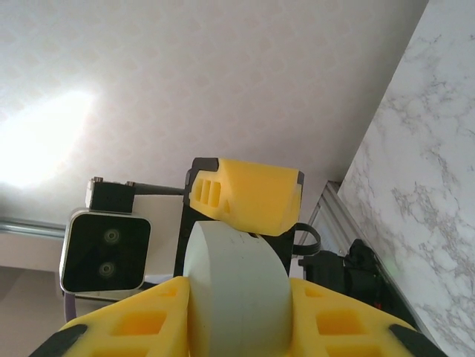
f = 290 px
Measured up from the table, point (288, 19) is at 0.230 m.
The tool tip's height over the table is 0.351 m.
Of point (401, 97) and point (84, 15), point (84, 15) is higher.
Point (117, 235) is 0.404 m above the table.
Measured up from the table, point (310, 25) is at 0.181 m.
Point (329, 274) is 0.113 m above the table.
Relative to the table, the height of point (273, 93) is 0.215 m.
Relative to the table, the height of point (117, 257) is 0.402 m.
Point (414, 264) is 0.000 m above the table.
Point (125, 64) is 0.531 m above the table.
